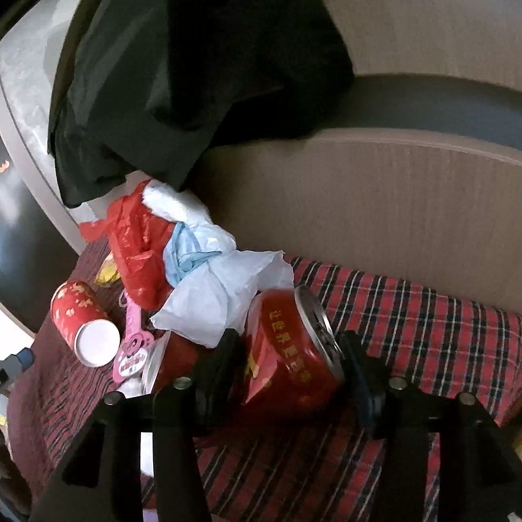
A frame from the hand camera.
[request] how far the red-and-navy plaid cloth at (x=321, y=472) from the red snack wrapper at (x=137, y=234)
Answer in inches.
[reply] 7.0 inches
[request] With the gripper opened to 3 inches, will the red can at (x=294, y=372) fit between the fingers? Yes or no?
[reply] yes
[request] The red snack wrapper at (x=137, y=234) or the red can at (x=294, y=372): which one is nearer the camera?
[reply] the red can
